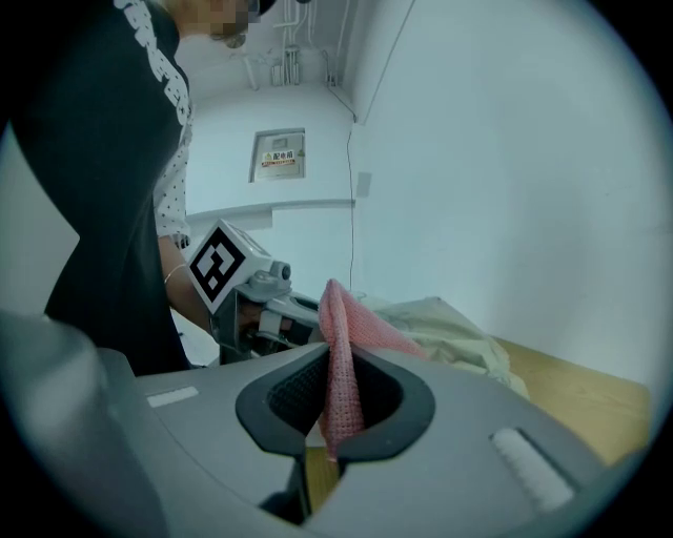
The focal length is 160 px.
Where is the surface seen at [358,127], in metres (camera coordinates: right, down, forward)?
(0.163, -1.196, 1.110)

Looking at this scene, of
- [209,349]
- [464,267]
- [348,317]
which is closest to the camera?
[348,317]

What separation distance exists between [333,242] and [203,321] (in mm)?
1102

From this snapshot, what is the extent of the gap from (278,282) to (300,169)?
4.289 feet

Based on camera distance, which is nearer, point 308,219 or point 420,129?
point 420,129

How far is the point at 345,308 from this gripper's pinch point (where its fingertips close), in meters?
0.026

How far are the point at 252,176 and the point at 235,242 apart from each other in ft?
4.481

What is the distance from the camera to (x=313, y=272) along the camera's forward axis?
1.200 meters

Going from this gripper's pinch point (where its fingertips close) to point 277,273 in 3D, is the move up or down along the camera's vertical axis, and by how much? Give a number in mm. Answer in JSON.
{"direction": "up", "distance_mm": 44}

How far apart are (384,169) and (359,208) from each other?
1.298ft

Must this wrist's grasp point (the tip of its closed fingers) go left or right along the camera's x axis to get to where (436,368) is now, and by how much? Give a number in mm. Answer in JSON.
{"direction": "right", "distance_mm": 53}

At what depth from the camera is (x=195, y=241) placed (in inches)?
43.85

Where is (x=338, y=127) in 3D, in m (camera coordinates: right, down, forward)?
(-0.010, -1.265, 1.180)

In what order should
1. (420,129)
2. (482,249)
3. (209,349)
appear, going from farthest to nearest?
(209,349) > (420,129) > (482,249)

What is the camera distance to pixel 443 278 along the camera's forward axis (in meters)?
0.514

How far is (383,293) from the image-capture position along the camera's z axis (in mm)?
1007

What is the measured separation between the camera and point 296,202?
114.2cm

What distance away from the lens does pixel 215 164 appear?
103.8 centimetres

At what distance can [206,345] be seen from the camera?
3.572ft

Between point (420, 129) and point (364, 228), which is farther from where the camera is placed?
point (364, 228)

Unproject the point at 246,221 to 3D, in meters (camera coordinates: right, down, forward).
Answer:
(-0.770, -0.371, 1.185)

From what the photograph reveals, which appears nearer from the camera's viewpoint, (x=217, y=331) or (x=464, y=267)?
(x=217, y=331)

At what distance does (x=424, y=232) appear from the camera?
599mm

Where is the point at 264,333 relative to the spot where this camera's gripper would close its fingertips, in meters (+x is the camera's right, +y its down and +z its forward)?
(-0.068, 0.015, 0.037)

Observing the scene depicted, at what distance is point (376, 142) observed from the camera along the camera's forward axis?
2.963 ft

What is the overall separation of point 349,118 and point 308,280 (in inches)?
61.41

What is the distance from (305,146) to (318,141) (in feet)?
0.401
